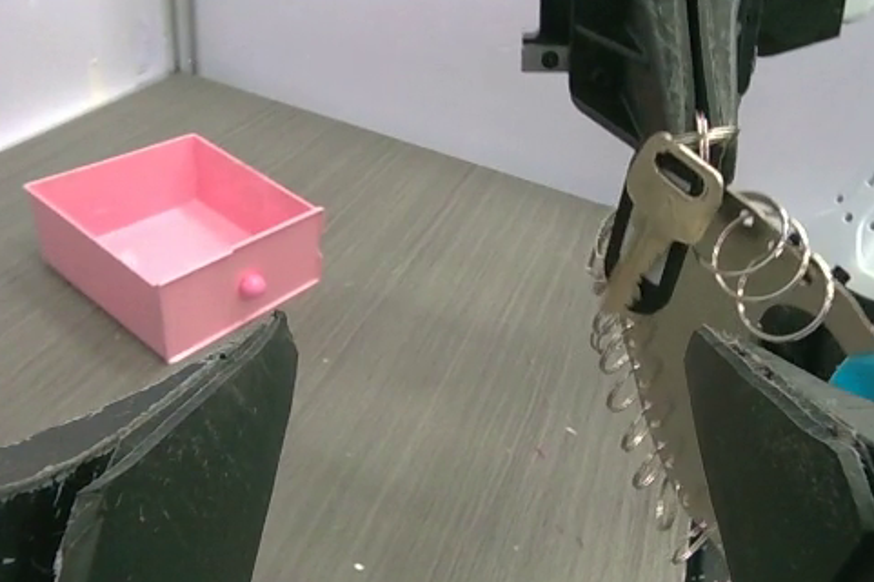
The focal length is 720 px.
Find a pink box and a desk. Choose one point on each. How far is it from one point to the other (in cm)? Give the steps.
Pink box: pixel (175, 248), depth: about 60.9 cm
Desk: pixel (422, 419), depth: about 51.3 cm
Difference in the image plane: about 25.6 cm
Depth difference = 60.9 - 51.3 = 9.6 cm
Straight-line distance = sqrt(difference in the image plane^2 + depth difference^2) = sqrt(25.6^2 + 9.6^2) = 27.3 cm
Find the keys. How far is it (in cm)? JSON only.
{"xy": [660, 202], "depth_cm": 16.6}
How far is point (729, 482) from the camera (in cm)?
13.1
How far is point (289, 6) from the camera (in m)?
0.852
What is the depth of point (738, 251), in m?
0.166
